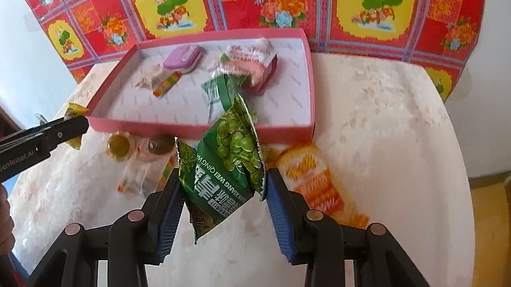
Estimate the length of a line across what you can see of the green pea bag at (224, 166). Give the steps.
True span: about 4.3 cm
Edge pixels: (179, 178), (262, 157)
Apparent span = sqrt((262 - 179)^2 + (178 - 157)^2) = 86 px
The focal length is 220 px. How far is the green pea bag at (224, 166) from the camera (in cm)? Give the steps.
Depth = focal length * true span / apparent span = 220 * 4.3 / 86 = 11.0 cm
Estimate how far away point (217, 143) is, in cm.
10.9
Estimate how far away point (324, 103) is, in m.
0.226
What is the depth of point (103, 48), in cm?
38.4
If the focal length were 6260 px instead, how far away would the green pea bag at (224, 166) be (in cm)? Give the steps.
Depth = focal length * true span / apparent span = 6260 * 4.3 / 86 = 313.0 cm
